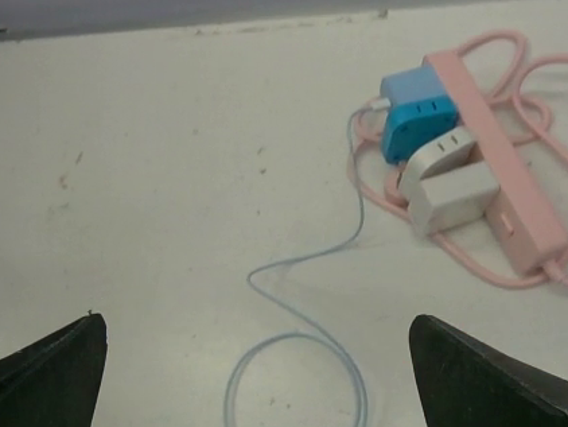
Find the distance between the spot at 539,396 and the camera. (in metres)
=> about 0.091 metres
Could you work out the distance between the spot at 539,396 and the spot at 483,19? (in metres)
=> about 0.533 metres
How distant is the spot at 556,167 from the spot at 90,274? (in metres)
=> about 0.465 metres
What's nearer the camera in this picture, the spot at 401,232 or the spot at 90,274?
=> the spot at 401,232
